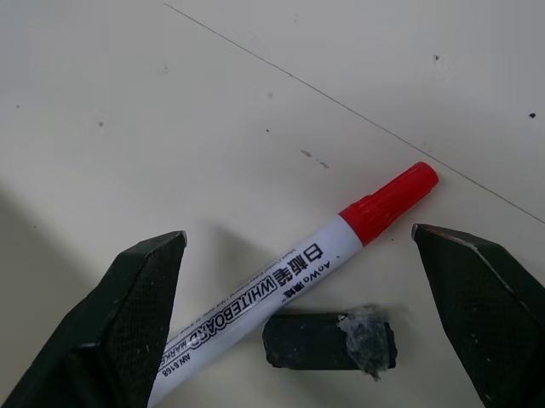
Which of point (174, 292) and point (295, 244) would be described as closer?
point (174, 292)

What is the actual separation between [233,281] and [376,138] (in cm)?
7.4

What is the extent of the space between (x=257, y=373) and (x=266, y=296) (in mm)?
27

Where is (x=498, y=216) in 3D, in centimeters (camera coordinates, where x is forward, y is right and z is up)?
(11.4, 7.9, -0.4)

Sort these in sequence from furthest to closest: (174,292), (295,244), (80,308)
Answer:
(295,244)
(174,292)
(80,308)

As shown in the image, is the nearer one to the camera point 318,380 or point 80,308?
point 80,308

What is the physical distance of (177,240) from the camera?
3.68 inches

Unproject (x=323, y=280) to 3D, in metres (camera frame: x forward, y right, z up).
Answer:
(0.115, 0.019, -0.026)

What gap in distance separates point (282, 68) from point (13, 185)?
12.4cm

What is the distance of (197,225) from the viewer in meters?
0.125

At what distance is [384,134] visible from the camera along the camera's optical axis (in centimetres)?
12.5

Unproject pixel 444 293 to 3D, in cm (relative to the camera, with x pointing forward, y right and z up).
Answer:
(8.4, 4.4, -2.3)

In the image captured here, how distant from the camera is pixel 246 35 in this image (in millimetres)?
145

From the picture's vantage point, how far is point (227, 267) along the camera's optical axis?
0.120 meters

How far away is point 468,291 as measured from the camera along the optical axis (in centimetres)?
7.5

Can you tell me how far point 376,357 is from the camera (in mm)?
98

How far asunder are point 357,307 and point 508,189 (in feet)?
0.220

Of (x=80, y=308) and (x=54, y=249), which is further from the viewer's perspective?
(x=54, y=249)

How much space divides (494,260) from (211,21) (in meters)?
0.143

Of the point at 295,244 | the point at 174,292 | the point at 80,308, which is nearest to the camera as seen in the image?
the point at 80,308

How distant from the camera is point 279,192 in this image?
125mm

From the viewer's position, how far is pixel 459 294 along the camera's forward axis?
7.8cm
